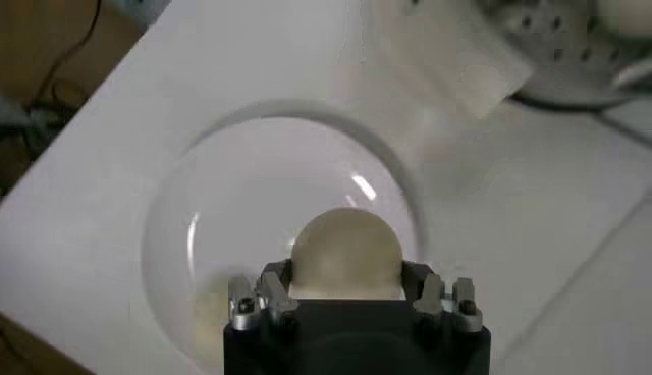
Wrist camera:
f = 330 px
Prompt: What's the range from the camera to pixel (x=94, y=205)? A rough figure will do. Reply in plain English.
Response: Depth: 38 cm.

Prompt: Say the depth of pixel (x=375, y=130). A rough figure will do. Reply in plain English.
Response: 40 cm, roughly.

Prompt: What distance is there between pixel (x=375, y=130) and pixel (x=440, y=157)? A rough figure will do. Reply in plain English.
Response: Around 9 cm, point to point.

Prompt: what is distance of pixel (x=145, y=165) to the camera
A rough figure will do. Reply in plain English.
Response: The camera is 38 cm from pixel (x=145, y=165).

